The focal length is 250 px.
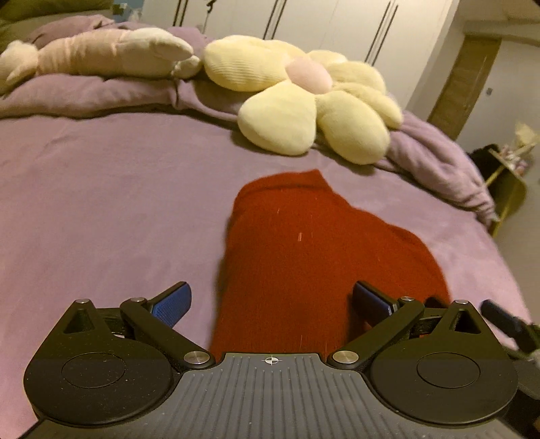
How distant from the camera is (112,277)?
7.76 inches

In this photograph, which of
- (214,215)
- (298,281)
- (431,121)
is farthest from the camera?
(431,121)

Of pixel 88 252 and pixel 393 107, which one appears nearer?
pixel 88 252

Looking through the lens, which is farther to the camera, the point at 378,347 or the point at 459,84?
the point at 459,84

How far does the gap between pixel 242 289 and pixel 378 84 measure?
71.4 centimetres

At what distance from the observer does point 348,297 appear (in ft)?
0.49

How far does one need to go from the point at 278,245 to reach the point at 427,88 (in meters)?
3.97

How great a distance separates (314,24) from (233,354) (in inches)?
81.81

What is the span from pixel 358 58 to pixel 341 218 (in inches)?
75.83

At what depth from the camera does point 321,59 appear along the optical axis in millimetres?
617

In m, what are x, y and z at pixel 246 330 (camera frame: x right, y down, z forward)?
(-0.013, 0.061, 0.134)

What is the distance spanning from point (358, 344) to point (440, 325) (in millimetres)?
33

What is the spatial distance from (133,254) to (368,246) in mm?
223

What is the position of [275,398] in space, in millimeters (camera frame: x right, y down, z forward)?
(1, 40, 47)

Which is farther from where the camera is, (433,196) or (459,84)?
(459,84)

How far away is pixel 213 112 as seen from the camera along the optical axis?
48.2 centimetres

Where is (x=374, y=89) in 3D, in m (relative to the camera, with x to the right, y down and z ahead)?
(0.273, -0.347, 0.552)

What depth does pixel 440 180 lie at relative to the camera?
0.53 meters

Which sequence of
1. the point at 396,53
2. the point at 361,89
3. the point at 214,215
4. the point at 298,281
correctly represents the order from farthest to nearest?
the point at 396,53 > the point at 361,89 > the point at 214,215 > the point at 298,281

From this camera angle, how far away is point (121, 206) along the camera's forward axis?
0.26 m

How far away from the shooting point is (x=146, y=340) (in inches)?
2.80

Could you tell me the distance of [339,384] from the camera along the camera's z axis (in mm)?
51

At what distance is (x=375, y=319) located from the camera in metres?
0.11
